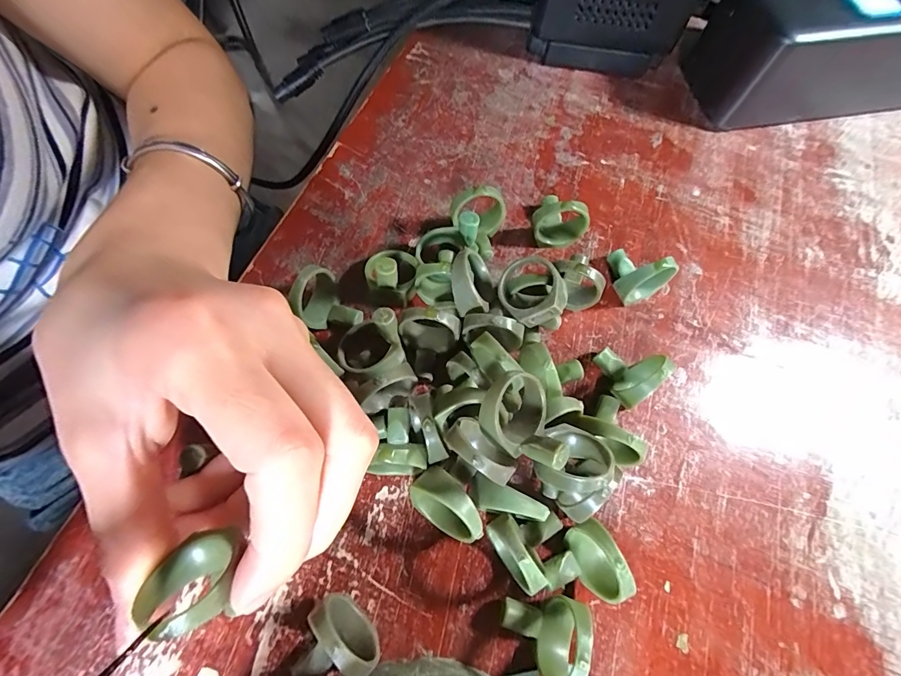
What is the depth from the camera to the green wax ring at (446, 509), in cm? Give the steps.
Edge pixels: (416, 478), (482, 536)
True size across the line of sight ≈ 2.9 cm
Size in the image = √((482 - 416)² + (536 - 478)²) = 88 px
Focal length ≈ 400 px
Depth = focal length × true size / size in the image = 400 × 2.9 / 88 = 13.2 cm
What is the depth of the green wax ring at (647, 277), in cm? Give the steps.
Edge pixels: (609, 268), (678, 268)
True size across the line of sight ≈ 2.9 cm
Size in the image = 678 - 609 = 69 px
Depth = focal length × true size / size in the image = 400 × 2.9 / 69 = 16.8 cm
